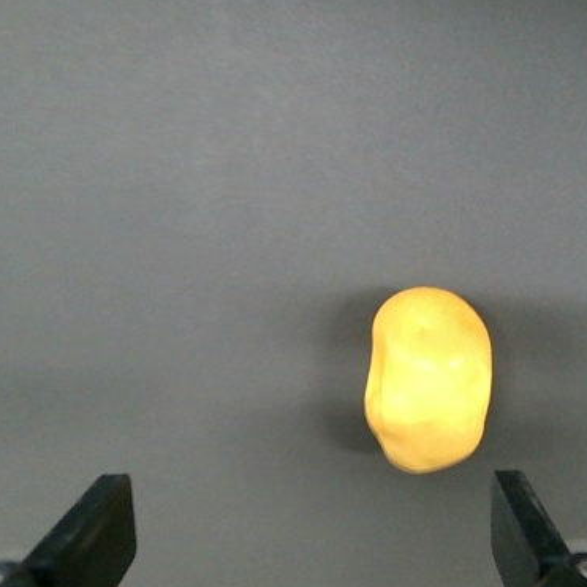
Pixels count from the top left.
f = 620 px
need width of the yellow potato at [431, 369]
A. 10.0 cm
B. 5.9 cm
B.
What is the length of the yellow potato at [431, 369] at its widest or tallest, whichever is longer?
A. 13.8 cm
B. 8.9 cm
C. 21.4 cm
B.
